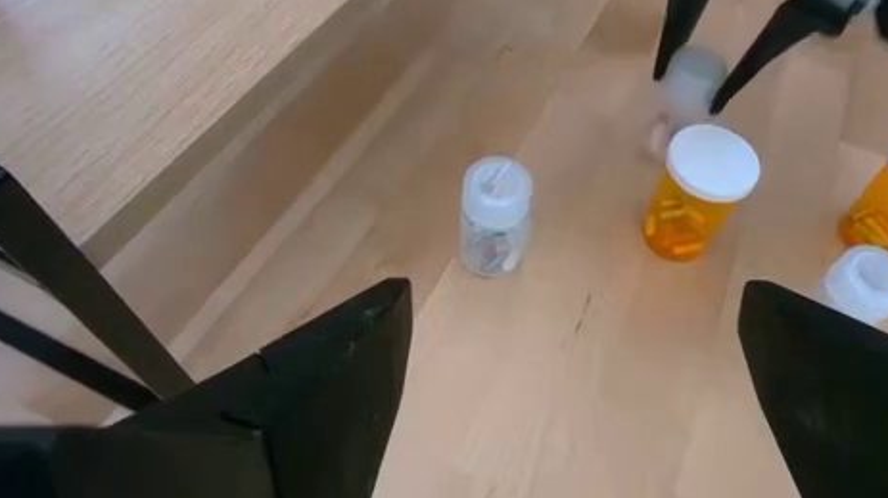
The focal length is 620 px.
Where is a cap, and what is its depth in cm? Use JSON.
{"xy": [710, 156], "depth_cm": 30.9}
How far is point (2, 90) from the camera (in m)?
0.18
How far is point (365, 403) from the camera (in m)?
0.09
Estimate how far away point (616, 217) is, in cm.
36.4
